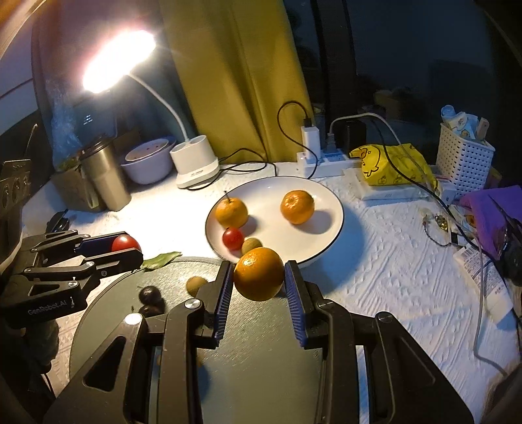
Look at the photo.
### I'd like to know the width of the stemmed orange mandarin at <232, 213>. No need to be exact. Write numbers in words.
Four centimetres

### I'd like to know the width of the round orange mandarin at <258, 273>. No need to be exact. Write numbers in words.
Three centimetres

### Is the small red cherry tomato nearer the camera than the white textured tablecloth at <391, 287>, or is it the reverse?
The white textured tablecloth

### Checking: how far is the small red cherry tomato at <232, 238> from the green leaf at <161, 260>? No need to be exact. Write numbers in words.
Eleven centimetres

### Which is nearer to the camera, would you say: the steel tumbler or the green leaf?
The green leaf

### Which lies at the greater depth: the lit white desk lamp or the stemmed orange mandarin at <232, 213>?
The lit white desk lamp

